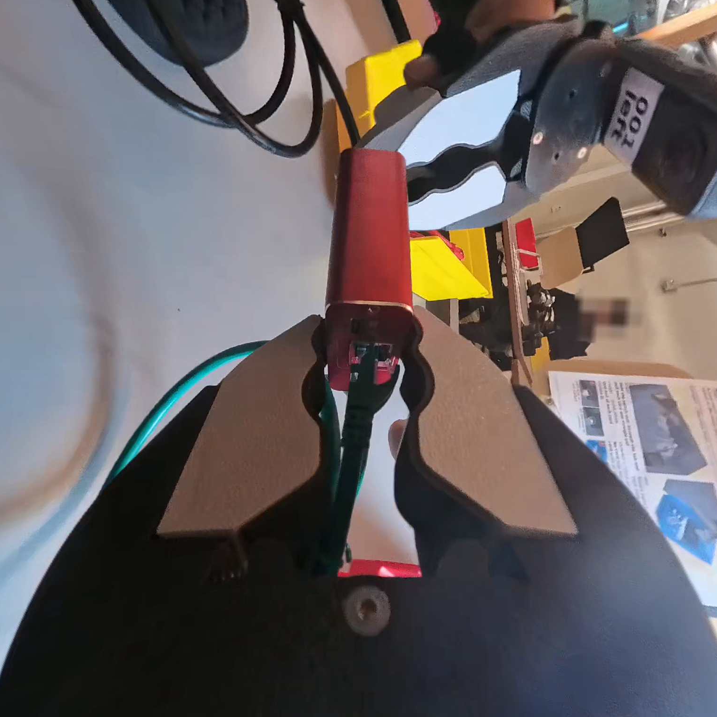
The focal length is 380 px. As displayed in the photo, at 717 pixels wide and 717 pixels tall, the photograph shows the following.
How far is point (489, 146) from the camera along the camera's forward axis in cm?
19.6

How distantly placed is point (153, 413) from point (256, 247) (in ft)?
0.476

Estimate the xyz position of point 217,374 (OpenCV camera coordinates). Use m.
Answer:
(-0.086, 0.009, 0.237)

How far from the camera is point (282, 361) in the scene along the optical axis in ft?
0.338

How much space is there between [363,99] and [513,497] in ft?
1.388

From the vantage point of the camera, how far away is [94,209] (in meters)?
0.184

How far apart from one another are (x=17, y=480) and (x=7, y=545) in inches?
0.90

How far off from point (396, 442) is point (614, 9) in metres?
6.974

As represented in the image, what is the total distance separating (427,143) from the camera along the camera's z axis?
0.168 m

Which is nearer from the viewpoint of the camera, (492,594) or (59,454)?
(492,594)

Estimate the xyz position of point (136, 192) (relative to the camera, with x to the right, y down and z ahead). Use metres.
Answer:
(-0.118, -0.090, 0.203)

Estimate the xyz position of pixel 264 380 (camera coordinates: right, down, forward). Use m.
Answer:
(-0.023, 0.005, 0.097)

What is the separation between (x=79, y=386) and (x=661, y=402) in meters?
0.666

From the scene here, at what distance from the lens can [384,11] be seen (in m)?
0.615

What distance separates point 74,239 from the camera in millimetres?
175

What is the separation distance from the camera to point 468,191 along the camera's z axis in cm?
19.5

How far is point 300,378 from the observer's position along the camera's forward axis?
0.317 feet

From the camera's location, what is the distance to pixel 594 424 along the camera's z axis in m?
0.532

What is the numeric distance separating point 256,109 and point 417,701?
0.356 metres
